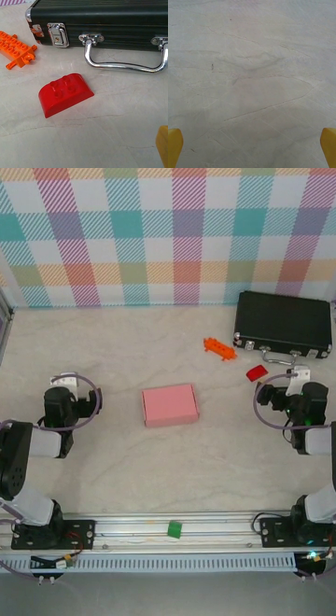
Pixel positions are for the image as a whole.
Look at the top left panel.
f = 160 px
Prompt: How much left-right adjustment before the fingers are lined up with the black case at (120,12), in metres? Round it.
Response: 0.05 to the right

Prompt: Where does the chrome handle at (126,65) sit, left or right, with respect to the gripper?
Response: right

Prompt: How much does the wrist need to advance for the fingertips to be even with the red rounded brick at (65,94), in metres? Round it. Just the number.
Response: 0.09

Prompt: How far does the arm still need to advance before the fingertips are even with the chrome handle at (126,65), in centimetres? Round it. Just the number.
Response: 12

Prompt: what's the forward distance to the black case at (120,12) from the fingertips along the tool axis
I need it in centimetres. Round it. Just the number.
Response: 14

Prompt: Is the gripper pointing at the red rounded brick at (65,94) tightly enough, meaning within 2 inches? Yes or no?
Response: yes

